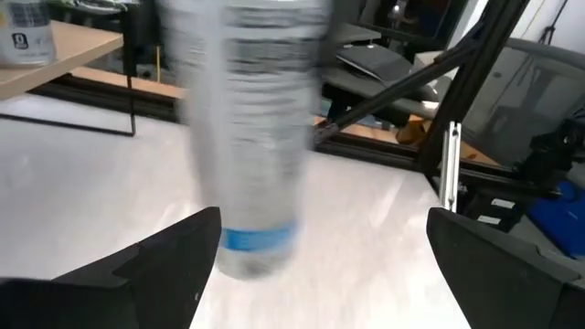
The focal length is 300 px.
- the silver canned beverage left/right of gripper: Left
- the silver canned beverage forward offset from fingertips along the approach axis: 0.16 m
